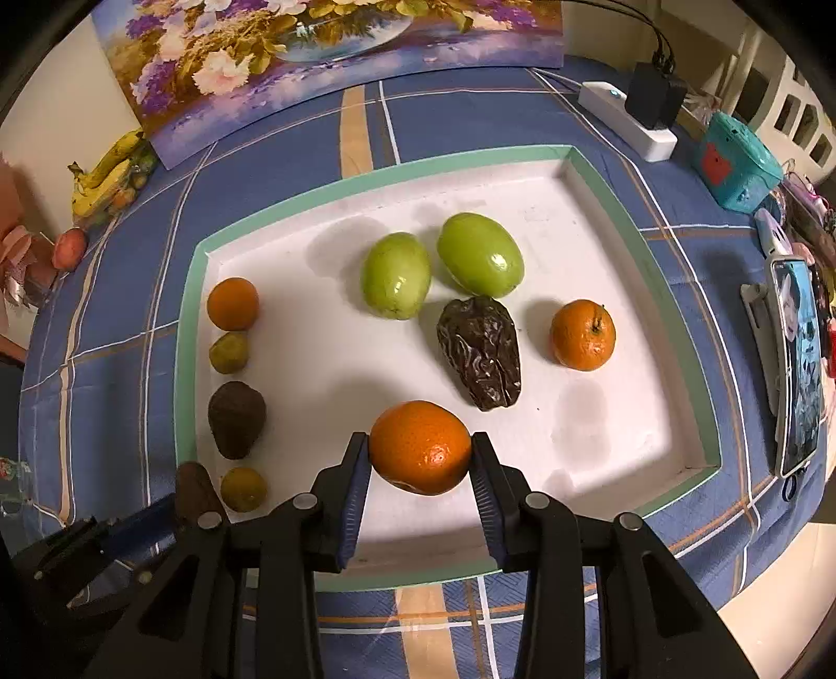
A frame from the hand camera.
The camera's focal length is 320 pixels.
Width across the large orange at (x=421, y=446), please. 3.5 cm
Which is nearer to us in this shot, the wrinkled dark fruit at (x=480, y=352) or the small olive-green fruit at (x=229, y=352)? The wrinkled dark fruit
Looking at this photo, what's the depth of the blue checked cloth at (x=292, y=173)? 22.7 cm
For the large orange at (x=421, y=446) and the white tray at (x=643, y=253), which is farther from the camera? The white tray
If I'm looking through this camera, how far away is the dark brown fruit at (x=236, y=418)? 14.2 cm
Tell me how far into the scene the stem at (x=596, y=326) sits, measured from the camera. 13.0 cm
